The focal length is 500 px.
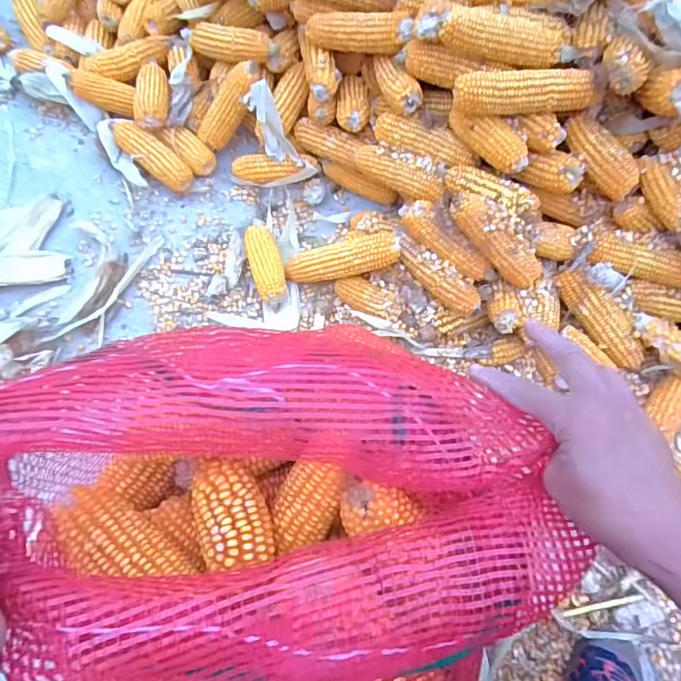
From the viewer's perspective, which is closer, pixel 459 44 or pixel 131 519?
pixel 131 519

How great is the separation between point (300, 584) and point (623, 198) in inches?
22.79

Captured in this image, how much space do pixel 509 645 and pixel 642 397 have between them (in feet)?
1.165

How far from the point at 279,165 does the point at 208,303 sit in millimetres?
240

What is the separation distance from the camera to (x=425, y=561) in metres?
0.262

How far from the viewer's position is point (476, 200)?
24.63 inches

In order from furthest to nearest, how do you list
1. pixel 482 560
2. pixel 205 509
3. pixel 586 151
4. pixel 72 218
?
pixel 72 218, pixel 586 151, pixel 205 509, pixel 482 560

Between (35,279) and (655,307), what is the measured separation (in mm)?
844

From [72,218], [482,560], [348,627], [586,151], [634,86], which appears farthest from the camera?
[72,218]

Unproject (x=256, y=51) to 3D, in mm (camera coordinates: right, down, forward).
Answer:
(-122, -419, 726)

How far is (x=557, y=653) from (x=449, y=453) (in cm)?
46.7

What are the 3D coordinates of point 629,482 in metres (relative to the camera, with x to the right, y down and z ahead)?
(0.157, 0.077, 0.271)

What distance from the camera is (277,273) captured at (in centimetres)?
72.4

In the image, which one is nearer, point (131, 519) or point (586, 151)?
point (131, 519)

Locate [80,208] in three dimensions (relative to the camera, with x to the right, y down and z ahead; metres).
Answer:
(-0.399, -0.202, 0.768)

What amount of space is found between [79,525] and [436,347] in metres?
0.517

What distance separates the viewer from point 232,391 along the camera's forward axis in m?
0.308

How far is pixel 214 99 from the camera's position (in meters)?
0.772

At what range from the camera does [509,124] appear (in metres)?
0.612

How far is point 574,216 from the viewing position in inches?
25.86

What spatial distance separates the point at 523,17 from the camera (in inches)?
22.69

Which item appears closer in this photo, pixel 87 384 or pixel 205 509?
pixel 87 384

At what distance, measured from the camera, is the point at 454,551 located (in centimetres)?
26.8
